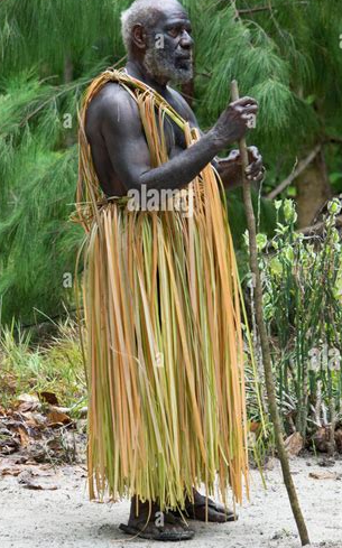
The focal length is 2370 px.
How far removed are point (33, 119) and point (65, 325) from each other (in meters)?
1.13

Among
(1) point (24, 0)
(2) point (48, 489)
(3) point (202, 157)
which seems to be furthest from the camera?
(1) point (24, 0)

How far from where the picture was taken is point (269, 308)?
366 inches

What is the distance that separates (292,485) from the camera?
22.0 feet

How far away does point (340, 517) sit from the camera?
7.46 metres

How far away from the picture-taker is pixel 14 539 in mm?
6971

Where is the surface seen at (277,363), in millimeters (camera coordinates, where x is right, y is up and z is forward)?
(422, -355, 9393)

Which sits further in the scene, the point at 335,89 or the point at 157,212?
the point at 335,89

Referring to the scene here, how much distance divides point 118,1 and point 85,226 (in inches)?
171

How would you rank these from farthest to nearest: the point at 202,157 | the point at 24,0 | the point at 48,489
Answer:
1. the point at 24,0
2. the point at 48,489
3. the point at 202,157

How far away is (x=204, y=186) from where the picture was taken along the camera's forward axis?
7055 millimetres

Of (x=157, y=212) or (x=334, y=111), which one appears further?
(x=334, y=111)

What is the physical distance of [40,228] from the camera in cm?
1199

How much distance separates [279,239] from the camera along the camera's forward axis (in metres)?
9.54

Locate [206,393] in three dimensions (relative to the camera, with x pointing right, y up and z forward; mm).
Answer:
(104, -349, 6903)

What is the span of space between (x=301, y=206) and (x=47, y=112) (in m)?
4.53

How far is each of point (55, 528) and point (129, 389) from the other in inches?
28.1

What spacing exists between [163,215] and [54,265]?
16.5 ft

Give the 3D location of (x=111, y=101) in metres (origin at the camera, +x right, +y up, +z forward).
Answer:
(-0.17, 0.50, 6.79)

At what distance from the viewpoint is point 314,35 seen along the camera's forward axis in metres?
12.3

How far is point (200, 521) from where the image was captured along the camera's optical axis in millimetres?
7407

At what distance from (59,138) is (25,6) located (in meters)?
1.09
